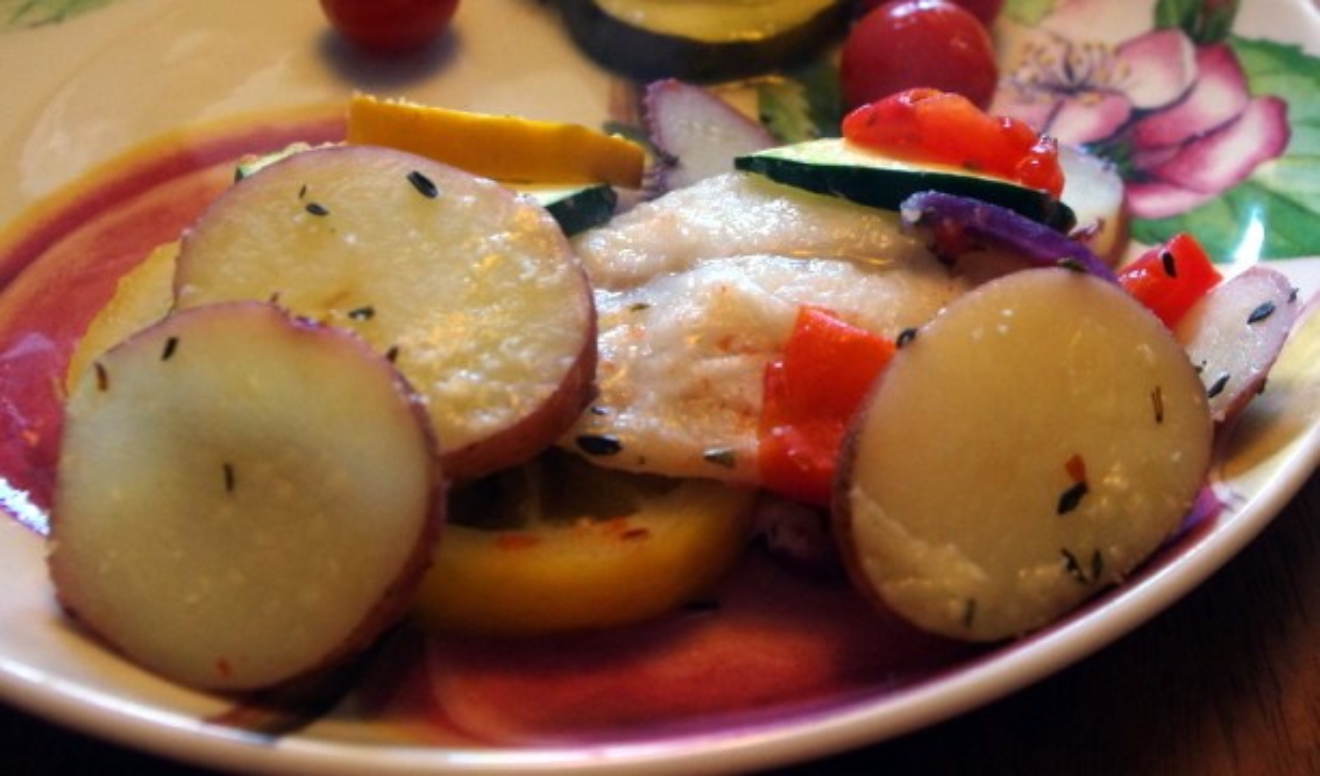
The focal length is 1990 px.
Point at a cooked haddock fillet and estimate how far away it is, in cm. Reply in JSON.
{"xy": [725, 351], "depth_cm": 28.2}
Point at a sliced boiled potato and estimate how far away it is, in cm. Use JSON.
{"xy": [415, 284], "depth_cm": 26.3}
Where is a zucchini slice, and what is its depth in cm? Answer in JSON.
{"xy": [893, 181], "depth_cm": 29.7}
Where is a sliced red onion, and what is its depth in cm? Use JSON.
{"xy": [996, 233], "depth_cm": 28.7}
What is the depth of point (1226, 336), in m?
0.294
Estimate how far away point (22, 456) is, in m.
0.294
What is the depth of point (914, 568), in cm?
25.3
